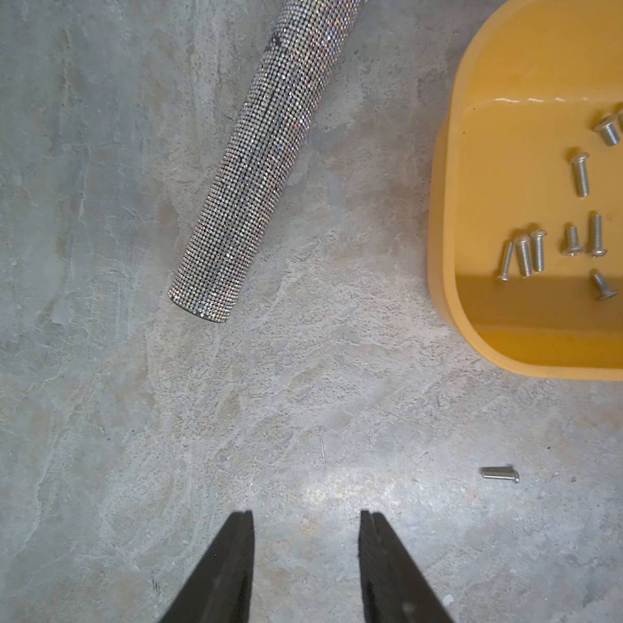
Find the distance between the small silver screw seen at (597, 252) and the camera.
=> 0.210 metres.
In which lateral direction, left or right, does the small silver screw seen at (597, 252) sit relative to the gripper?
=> Right.
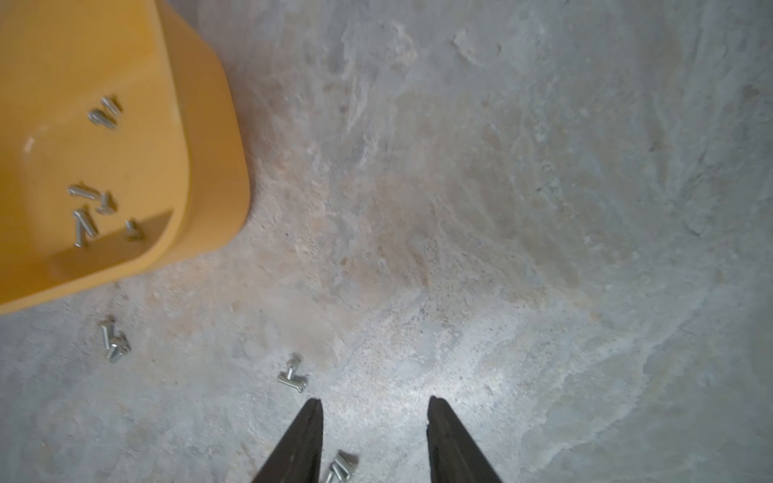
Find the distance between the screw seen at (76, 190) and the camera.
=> 0.233 metres.
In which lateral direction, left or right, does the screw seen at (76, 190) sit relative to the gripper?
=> Left.
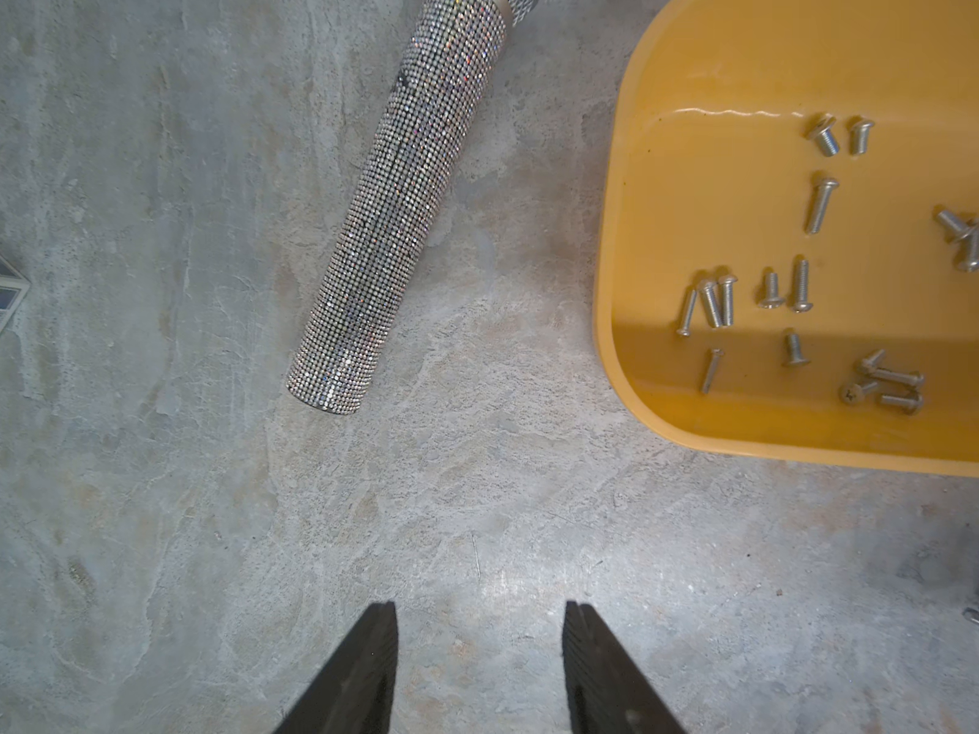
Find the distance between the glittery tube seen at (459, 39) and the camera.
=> 0.172 metres.
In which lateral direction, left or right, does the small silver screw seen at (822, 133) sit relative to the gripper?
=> Right.
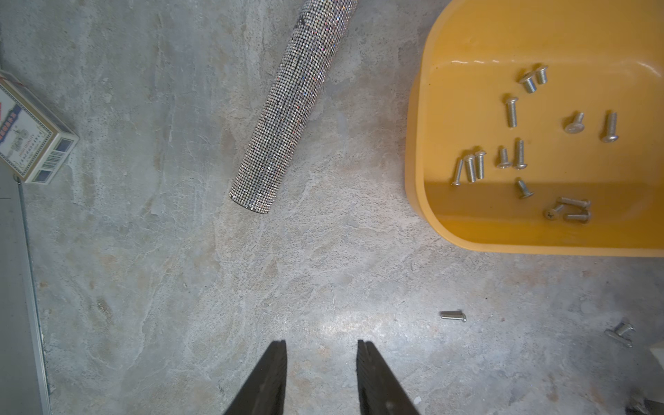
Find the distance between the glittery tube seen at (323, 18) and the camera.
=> 0.174 metres.
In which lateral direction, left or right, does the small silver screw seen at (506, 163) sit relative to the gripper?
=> Right.
